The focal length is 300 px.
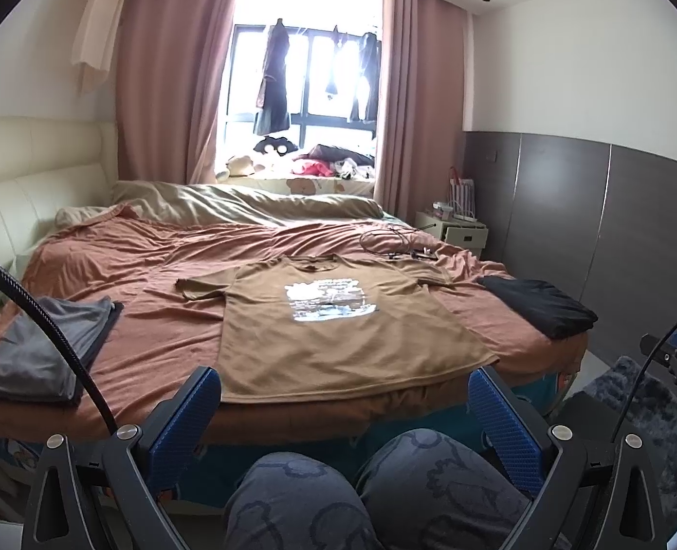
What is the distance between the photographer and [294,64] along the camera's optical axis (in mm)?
2002

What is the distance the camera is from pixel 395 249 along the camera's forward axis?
46.04 inches

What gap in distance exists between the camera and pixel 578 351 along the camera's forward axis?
621 mm

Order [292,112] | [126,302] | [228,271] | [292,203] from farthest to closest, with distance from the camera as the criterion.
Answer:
[292,112] → [292,203] → [228,271] → [126,302]

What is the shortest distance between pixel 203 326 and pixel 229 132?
1947 mm

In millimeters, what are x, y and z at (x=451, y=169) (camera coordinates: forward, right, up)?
(2070, 858, 806)

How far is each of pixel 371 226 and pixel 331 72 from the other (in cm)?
165.1

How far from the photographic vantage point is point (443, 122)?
197.5 cm

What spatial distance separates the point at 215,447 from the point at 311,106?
98.23 inches

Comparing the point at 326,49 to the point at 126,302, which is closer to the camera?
the point at 126,302

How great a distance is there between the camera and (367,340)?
1.854ft

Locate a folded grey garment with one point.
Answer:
[48,346]

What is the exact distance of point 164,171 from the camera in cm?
160.3

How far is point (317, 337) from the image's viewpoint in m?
0.57

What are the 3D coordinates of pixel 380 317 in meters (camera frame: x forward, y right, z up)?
(0.653, 0.093, -0.094)

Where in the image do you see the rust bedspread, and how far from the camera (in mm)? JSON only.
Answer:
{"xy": [160, 293], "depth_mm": 695}

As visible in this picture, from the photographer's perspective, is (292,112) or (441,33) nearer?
(441,33)

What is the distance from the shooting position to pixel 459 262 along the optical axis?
3.483 ft

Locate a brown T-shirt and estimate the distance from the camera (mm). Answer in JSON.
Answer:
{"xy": [340, 327], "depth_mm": 610}

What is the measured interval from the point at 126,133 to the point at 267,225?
1.15 m
